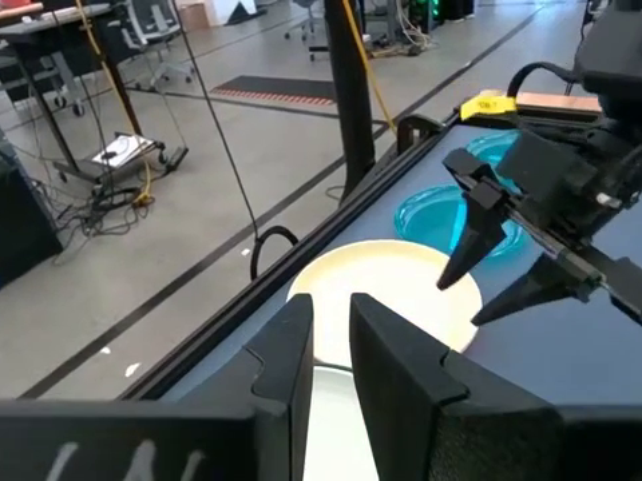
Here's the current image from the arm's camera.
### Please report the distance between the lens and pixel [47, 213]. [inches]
roughly 85.1 in

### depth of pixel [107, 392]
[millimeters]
roughly 1458 mm

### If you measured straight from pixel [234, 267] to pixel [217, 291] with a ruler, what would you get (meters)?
roughly 0.164 m

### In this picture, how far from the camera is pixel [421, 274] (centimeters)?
roughly 47.4 cm

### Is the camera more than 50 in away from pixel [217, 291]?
yes

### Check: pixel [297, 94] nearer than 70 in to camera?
no

